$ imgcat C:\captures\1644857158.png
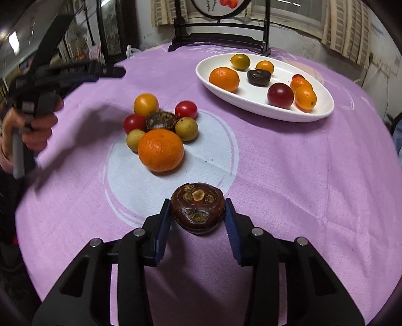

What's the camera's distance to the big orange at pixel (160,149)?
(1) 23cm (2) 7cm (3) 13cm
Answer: 3
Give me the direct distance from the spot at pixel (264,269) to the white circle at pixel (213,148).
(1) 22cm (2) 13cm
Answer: 2
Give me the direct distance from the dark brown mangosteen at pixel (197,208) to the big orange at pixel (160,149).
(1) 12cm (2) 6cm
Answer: 2
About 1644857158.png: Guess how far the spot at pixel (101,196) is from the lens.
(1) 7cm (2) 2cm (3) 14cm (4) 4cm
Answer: 3
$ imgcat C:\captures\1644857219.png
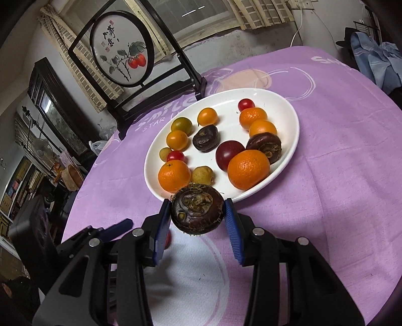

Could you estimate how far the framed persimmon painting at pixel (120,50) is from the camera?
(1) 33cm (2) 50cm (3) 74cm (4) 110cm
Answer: 1
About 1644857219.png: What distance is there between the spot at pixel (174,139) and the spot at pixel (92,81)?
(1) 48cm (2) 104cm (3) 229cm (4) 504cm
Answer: 1
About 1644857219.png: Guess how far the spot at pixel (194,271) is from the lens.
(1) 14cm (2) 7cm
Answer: 1
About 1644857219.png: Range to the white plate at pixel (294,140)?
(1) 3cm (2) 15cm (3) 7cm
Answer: 2
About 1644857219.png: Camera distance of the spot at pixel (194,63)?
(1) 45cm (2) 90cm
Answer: 2
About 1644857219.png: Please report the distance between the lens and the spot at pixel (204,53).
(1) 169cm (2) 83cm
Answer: 2
